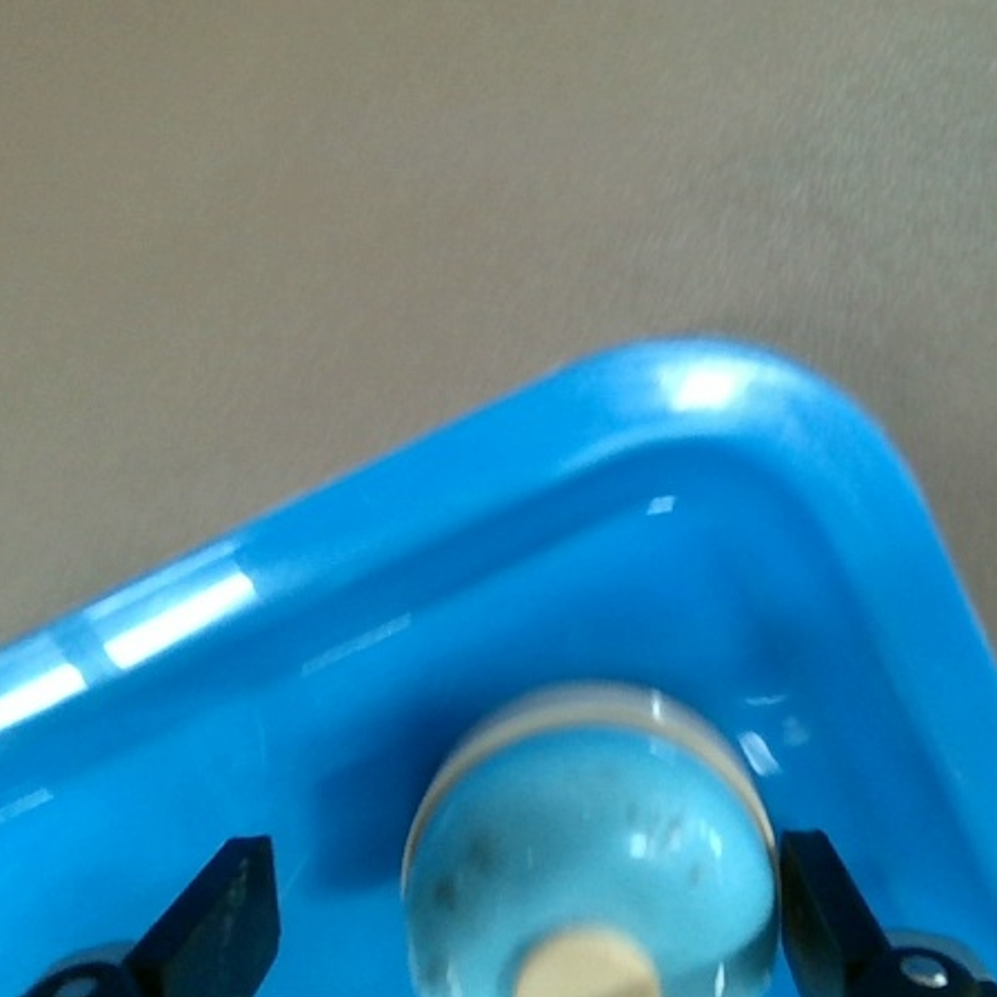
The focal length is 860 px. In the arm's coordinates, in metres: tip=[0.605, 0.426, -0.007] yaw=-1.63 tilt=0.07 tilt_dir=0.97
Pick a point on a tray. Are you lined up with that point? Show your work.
Tray: at (676, 516)
Going straight down, the gripper lands at: (528, 849)
Gap right in the image ≈ 0.027 m
Gap up in the image ≈ 0.064 m
Image right, in the arm's axes = (cos(yaw), sin(yaw)) = (cos(-1.63), sin(-1.63)) = (-0.059, -0.998)
Image up, in the arm's axes = (-sin(yaw), cos(yaw)) = (0.998, -0.059)
Move = gap right * image right + gap up * image up = 0.027 * (-0.059, -0.998) + 0.064 * (0.998, -0.059) = (0.062, -0.031) m
Target = tip + move = (0.605, 0.426) + (0.062, -0.031) = (0.667, 0.395) m
Distance to move = sqrt(0.062^2 + (-0.031)^2) = 0.069 m
Lined up (within 0.02 m)? 0.069 >= 0.02, so no
